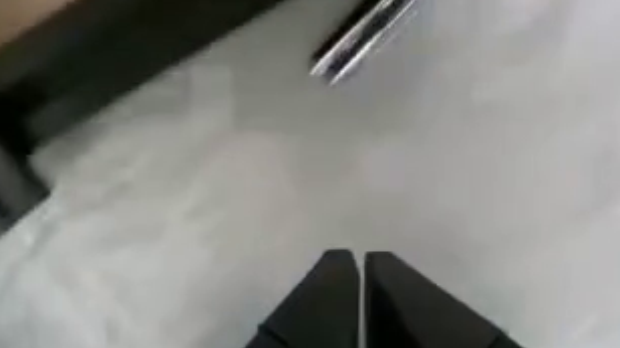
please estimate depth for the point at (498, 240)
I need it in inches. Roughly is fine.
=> It's 6 inches away.
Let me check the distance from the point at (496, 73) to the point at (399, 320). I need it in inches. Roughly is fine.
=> About 3 inches, straight-line.
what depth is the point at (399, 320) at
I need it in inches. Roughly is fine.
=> Close to 3 inches.
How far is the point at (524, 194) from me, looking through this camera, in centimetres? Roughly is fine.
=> 15 centimetres.
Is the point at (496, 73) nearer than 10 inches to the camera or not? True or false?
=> true
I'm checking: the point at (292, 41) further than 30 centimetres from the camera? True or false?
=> false
